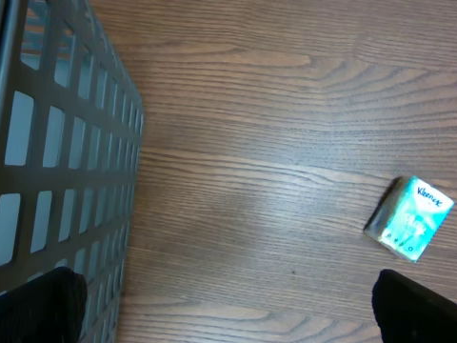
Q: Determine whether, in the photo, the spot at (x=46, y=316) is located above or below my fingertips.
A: below
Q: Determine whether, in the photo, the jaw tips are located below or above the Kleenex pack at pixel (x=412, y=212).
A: below
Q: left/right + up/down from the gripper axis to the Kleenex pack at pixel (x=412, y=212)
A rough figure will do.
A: 0.19 m right; 0.10 m down
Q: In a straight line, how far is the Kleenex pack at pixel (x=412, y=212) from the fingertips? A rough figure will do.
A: approx. 0.28 m
